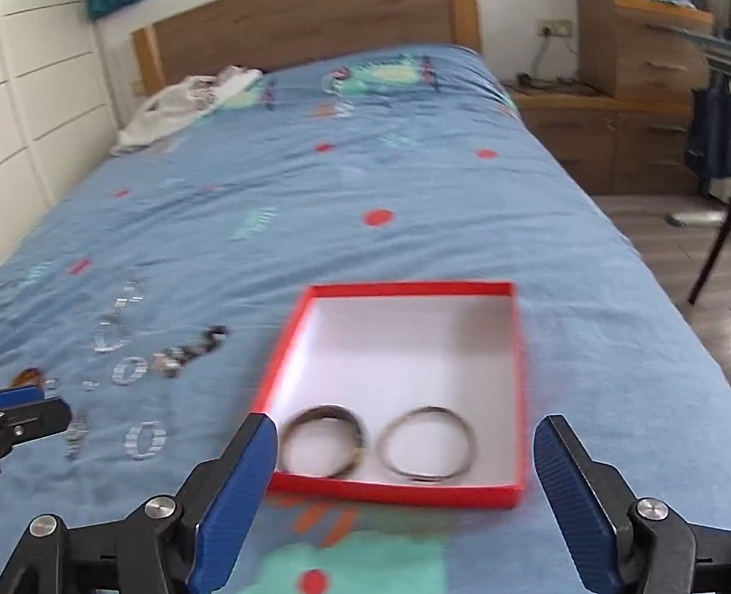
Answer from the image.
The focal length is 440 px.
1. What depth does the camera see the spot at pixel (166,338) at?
Estimated at 47 cm.
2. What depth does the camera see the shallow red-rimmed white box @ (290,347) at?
Estimated at 39 cm.
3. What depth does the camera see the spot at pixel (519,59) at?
Estimated at 163 cm.
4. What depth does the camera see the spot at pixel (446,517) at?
Estimated at 26 cm.
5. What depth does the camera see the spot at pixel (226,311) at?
Estimated at 49 cm.
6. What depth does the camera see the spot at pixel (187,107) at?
Estimated at 141 cm.
